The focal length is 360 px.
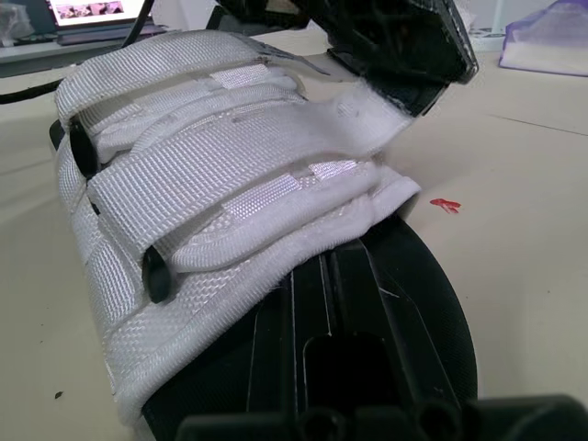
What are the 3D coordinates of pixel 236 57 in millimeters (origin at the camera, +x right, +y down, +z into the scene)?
(-18, -48, 103)

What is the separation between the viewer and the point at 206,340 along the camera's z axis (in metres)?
0.07

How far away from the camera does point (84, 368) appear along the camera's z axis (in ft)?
0.29

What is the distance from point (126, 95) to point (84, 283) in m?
0.06

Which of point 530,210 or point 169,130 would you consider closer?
point 169,130

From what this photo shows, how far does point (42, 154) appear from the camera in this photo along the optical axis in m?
0.21

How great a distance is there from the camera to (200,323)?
7.1 cm

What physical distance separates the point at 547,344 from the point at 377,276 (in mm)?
56

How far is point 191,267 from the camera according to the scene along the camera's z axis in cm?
7.1

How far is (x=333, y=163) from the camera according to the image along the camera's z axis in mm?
93

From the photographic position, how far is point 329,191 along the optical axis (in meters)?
0.08

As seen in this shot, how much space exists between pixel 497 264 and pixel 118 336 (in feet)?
0.35

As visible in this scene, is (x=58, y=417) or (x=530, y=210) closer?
(x=58, y=417)

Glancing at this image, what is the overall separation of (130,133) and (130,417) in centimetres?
6.6

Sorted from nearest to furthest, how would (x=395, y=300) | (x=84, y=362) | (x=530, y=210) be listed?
(x=395, y=300), (x=84, y=362), (x=530, y=210)

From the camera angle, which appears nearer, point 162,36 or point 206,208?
point 206,208

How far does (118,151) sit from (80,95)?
0.02m

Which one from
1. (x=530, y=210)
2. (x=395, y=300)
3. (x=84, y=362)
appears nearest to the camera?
(x=395, y=300)

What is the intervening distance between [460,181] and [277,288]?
12.0 centimetres

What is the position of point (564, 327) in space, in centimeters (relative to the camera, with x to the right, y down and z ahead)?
(6.9, 2.6, 9.2)

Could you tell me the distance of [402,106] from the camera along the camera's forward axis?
10.3 centimetres

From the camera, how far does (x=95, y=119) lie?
94 mm

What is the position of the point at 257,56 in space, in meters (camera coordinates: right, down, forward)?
(-0.012, -0.049, 0.105)
